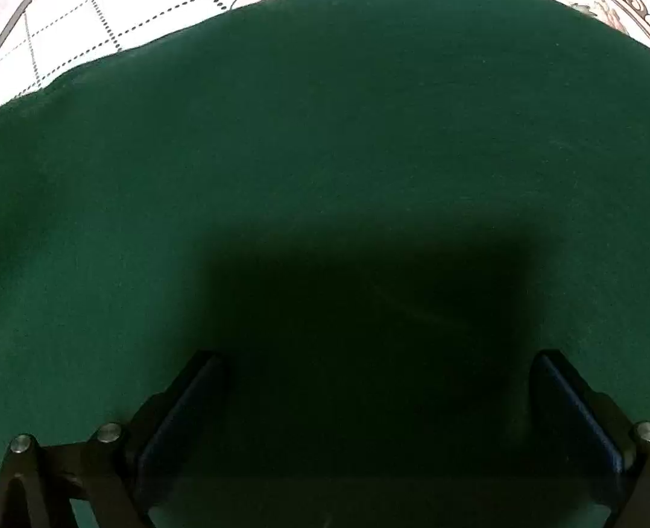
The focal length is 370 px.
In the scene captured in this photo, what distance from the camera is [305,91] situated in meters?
0.123

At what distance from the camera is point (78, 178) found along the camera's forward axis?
13.0 centimetres

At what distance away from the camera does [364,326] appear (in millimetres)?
104

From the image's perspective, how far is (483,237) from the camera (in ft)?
0.341

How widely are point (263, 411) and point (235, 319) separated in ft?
0.095

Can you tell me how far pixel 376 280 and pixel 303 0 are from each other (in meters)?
0.126

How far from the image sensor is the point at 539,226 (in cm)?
10.3

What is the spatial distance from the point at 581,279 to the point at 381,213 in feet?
0.231

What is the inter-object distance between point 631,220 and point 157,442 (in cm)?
16.3

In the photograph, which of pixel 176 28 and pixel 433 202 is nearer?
pixel 433 202

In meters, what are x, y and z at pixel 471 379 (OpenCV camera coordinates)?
(0.042, 0.034, 0.097)

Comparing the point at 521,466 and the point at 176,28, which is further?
the point at 176,28

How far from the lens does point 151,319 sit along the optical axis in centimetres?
11.4

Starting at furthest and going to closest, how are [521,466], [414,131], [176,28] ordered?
1. [176,28]
2. [414,131]
3. [521,466]

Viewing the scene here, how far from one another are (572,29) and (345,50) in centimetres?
10.8

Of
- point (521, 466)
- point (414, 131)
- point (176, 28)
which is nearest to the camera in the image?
point (521, 466)

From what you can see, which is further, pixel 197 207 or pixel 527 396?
pixel 197 207

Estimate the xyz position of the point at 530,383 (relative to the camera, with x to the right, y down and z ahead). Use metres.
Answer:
(0.061, 0.038, 0.096)

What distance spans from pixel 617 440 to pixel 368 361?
2.74 inches

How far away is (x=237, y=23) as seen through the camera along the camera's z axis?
135 mm

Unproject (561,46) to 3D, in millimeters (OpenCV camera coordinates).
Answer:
(100, -95, 115)

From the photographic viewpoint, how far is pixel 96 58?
15.4 cm

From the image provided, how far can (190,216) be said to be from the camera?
11.8 cm
